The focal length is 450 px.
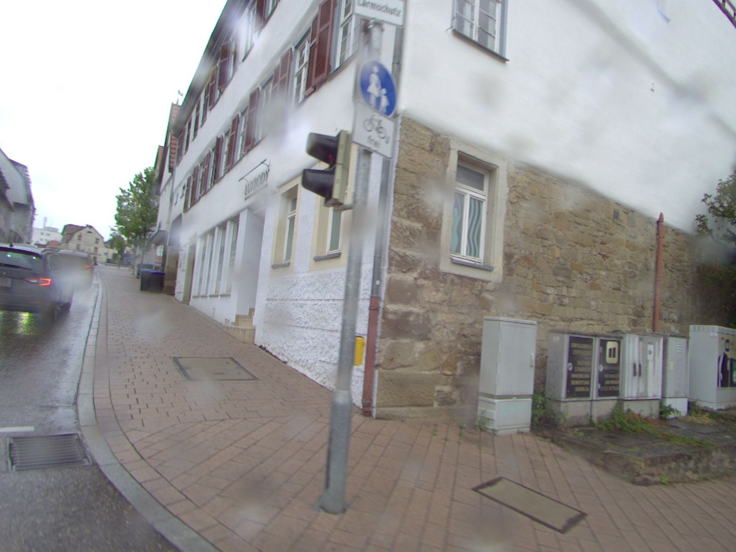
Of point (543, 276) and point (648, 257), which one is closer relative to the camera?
point (543, 276)

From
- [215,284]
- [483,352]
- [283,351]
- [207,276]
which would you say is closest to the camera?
[483,352]

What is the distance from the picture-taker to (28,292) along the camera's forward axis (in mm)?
8874

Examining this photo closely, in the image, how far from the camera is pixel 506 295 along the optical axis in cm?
675

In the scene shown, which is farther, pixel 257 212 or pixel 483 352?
pixel 257 212

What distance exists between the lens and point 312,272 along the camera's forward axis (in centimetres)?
755

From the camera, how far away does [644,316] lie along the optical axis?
29.6 feet

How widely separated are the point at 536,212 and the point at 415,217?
251 centimetres

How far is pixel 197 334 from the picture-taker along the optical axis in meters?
10.4

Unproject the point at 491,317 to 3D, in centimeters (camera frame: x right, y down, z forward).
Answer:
(181, 59, 654)

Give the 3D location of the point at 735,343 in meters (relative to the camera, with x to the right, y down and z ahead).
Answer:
(7.61, 1.35, 8.91)

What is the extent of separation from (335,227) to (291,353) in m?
2.26

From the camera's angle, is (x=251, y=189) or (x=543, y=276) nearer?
(x=543, y=276)

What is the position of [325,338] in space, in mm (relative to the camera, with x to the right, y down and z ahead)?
(-629, 905, 6825)

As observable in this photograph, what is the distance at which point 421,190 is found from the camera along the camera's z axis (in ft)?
19.4

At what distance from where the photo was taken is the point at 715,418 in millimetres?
7969

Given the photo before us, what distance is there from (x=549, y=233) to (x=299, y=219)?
4389 millimetres

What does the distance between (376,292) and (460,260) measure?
5.25 ft

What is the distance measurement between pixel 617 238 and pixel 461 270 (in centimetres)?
425

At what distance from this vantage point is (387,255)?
18.6 feet

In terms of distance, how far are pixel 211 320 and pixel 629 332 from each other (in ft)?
34.8

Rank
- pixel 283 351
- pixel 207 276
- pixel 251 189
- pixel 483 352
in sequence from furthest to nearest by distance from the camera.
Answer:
pixel 207 276 > pixel 251 189 > pixel 283 351 > pixel 483 352

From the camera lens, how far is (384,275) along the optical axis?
18.5ft
